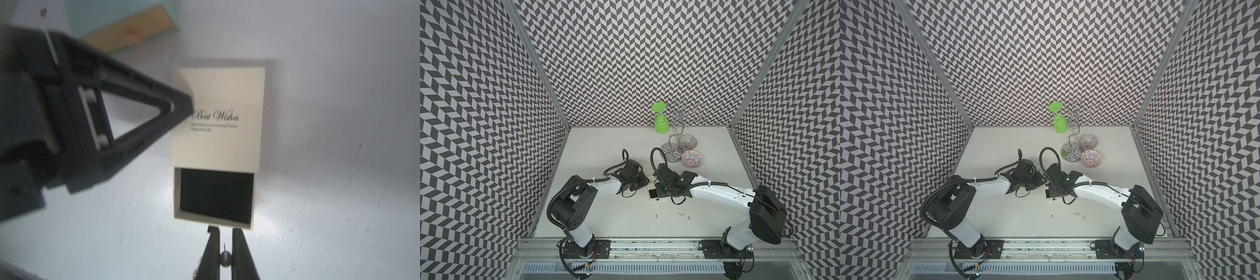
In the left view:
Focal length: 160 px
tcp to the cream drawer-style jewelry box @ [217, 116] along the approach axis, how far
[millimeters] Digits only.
63
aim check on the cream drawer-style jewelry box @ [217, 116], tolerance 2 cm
Nope.
